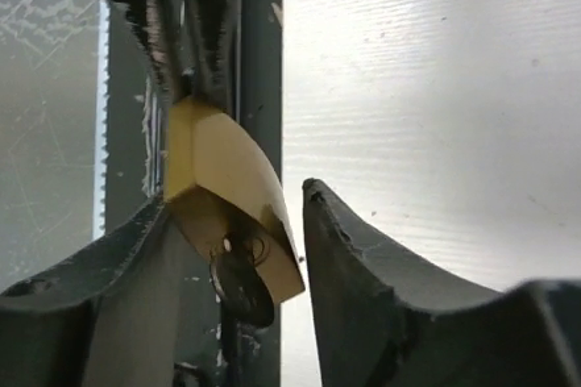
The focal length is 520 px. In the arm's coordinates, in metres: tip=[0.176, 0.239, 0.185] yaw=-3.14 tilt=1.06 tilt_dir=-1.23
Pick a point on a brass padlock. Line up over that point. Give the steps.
Brass padlock: at (224, 200)
Going straight down, the gripper lands at: (398, 179)
Gap right in the picture ≈ 0.014 m, ignoring height (the point only appears left of the landing spot because of the viewpoint)
Gap up in the picture ≈ -0.001 m
Picture right, in the arm's axes = (cos(yaw), sin(yaw)) = (cos(-3.14), sin(-3.14)) = (-1.000, -0.002)
Picture up, in the arm's axes = (-sin(yaw), cos(yaw)) = (0.002, -1.000)
Move = gap right · picture right + gap up · picture up = 0.014 · (-1.000, -0.002) + (-0.001) · (0.002, -1.000) = (-0.014, 0.001) m
New position = tip + move = (0.176, 0.239) + (-0.014, 0.001) = (0.162, 0.240) m
Length of the move = √((-0.014)² + 0.001²) = 0.014 m
Lined up before the move (within 0.02 m)? 0.014 < 0.02, so yes
